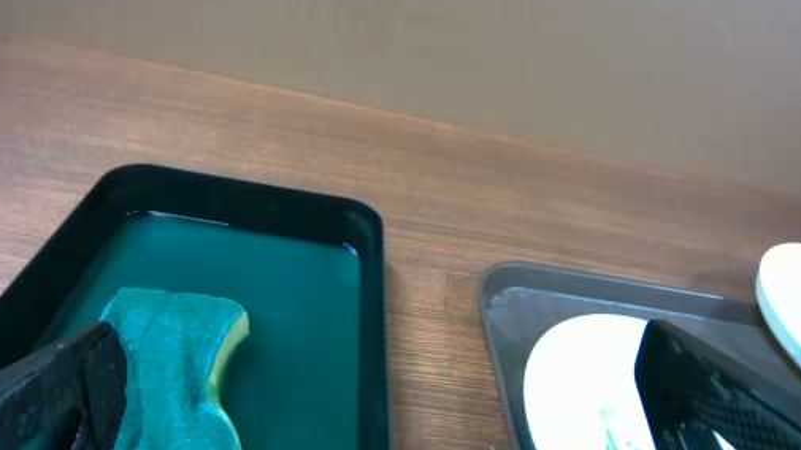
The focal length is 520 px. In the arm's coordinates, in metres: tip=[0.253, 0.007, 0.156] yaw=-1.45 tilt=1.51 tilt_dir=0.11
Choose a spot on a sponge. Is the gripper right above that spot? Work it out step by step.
Sponge: at (175, 355)
Where the gripper would land: below the picture
Offset right in the picture ≈ -0.067 m
Offset up in the picture ≈ 0.097 m
Picture right, in the arm's axes = (cos(yaw), sin(yaw)) = (cos(-1.45), sin(-1.45)) = (0.121, -0.993)
Picture up, in the arm's axes = (-sin(yaw), cos(yaw)) = (0.993, 0.121)
Move = offset right × picture right + offset up × picture up = -0.067 × (0.121, -0.993) + 0.097 × (0.993, 0.121) = (0.088, 0.078) m
Goal = tip + move = (0.253, 0.007) + (0.088, 0.078) = (0.341, 0.085) m
Length of the move = √(0.088² + 0.078²) = 0.118 m
Lined up (within 0.02 m)? 0.118 ≥ 0.02, so no
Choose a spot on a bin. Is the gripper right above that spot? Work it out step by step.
Bin: at (254, 205)
Where the gripper would land: below the picture
Offset right in the picture ≈ -0.059 m
Offset up in the picture ≈ 0.231 m
Picture right, in the arm's axes = (cos(yaw), sin(yaw)) = (cos(-1.45), sin(-1.45)) = (0.121, -0.993)
Picture up, in the arm's axes = (-sin(yaw), cos(yaw)) = (0.993, 0.121)
Move = offset right × picture right + offset up × picture up = -0.059 × (0.121, -0.993) + 0.231 × (0.993, 0.121) = (0.222, 0.087) m
Goal = tip + move = (0.253, 0.007) + (0.222, 0.087) = (0.475, 0.094) m
Length of the move = √(0.222² + 0.087²) = 0.238 m
Lined up (within 0.02 m)? 0.238 ≥ 0.02, so no
